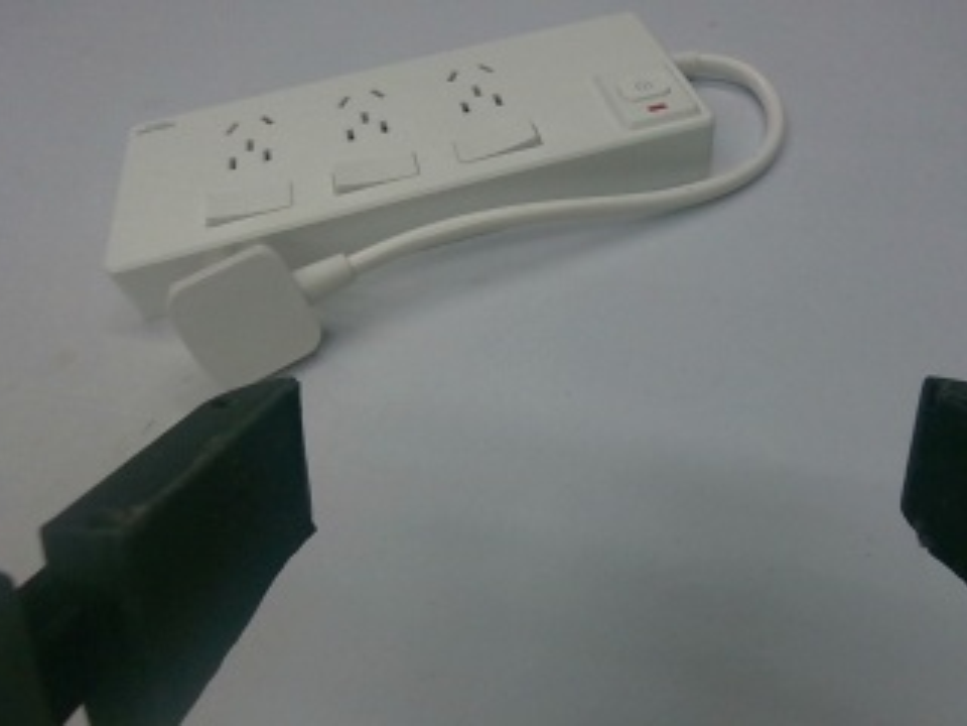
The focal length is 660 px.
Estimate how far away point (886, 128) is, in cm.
25.7
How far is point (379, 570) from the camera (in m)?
0.170
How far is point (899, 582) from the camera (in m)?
0.156
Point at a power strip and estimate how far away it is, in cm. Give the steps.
Position in the image: (554, 113)
Opposite edges: (113, 229), (687, 85)
Size in the image = sqrt((687 - 113)^2 + (229 - 85)^2) = 592 px
Actual size: about 20.9 cm
Distance = focal length * actual size / size in the image = 660 * 20.9 / 592 = 23.3 cm
